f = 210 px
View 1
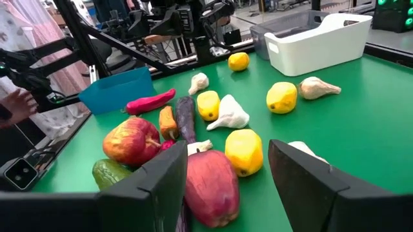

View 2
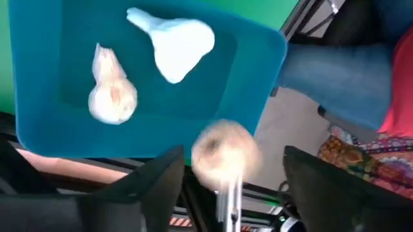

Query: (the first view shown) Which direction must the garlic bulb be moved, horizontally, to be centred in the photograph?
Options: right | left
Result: left
